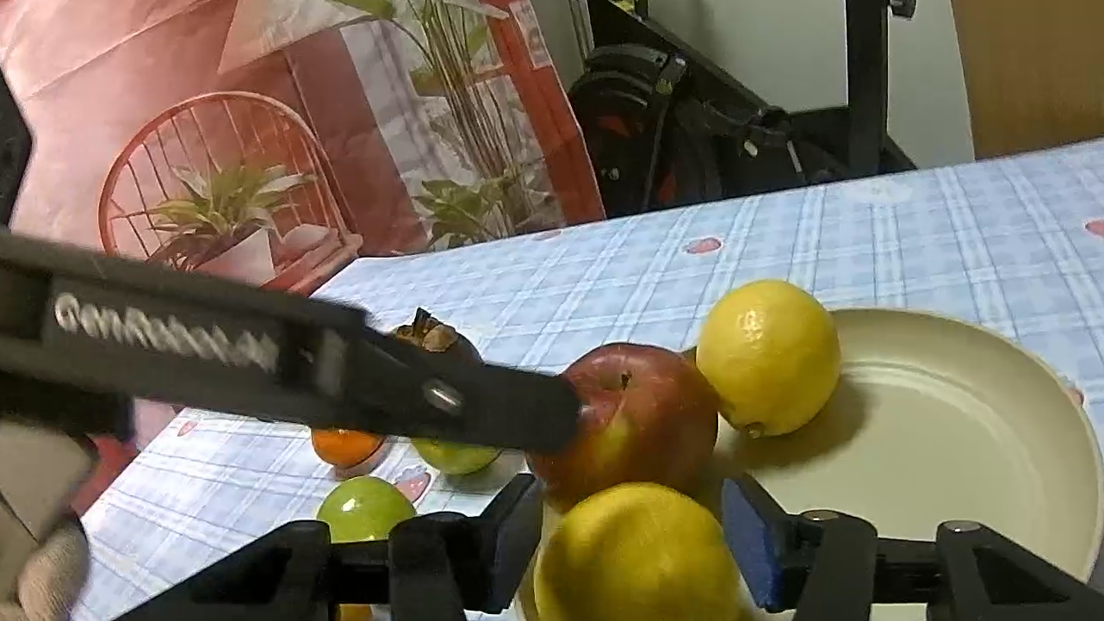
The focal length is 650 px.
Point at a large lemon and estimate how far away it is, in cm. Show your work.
Location: (767, 341)
Edges: (737, 289), (806, 422)
Apparent span = sqrt((806 - 737)**2 + (422 - 289)**2) = 150 px
Physical span ~ 5.6 cm
Distance from the camera = focal length * physical span / apparent span = 650 * 5.6 / 150 = 24.3 cm
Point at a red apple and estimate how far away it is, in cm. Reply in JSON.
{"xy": [648, 423], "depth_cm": 20.0}
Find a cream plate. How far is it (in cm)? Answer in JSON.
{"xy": [939, 423], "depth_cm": 21.7}
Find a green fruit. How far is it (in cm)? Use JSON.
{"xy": [461, 466], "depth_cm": 28.6}
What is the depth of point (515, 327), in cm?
42.0
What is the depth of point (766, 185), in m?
1.171
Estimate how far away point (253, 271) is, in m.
0.916
